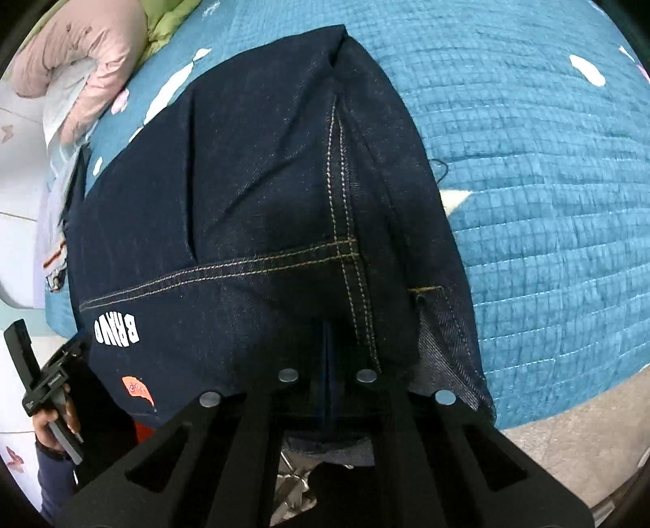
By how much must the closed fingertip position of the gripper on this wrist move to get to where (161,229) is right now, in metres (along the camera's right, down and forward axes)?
(-0.108, -0.060, 0.008)

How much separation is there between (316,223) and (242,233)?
4.1 centimetres

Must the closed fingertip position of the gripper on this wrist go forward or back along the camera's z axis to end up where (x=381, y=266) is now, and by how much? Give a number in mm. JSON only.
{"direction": "back", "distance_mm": 22}

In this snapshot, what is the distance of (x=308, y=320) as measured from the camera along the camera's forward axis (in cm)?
11.6

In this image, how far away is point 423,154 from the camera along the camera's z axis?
101mm

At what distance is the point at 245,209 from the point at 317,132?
55mm

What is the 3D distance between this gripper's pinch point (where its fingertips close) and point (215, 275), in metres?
0.068

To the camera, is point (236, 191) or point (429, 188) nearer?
point (429, 188)

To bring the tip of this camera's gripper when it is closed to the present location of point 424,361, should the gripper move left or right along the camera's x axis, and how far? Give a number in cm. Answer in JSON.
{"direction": "right", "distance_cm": 4.5}

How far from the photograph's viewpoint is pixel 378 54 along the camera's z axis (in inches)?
4.42

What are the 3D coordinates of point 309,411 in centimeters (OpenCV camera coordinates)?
(-0.4, 4.3, 6.6)

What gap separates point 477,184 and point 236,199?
12.2 centimetres

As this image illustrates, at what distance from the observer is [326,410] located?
6.7cm

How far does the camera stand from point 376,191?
106 millimetres

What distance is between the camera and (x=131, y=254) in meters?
0.146

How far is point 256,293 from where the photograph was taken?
4.92 inches

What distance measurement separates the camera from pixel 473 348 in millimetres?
97

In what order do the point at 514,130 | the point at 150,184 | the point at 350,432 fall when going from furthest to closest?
the point at 150,184
the point at 514,130
the point at 350,432

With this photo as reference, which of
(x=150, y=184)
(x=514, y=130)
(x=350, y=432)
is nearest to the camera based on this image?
(x=350, y=432)

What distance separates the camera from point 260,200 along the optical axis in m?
0.125

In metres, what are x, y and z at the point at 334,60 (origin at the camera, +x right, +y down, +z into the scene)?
(0.006, -0.118, 0.108)

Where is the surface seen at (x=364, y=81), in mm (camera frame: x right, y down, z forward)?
(20, -94, 102)

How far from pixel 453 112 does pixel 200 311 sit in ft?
0.574

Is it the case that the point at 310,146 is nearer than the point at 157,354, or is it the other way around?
the point at 310,146

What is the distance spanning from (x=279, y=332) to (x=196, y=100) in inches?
6.28

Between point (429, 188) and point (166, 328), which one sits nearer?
point (429, 188)
